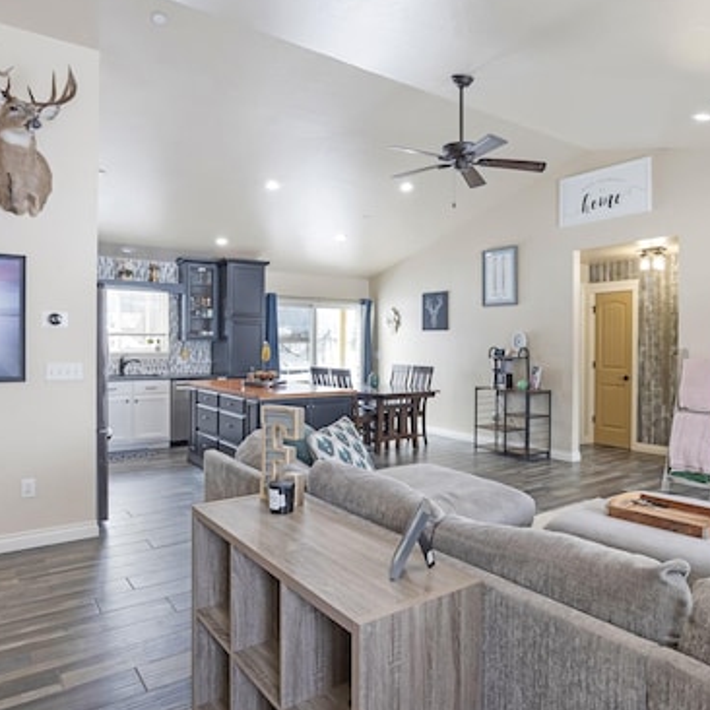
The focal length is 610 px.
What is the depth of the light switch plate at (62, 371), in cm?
392.6
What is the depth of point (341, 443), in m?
3.22
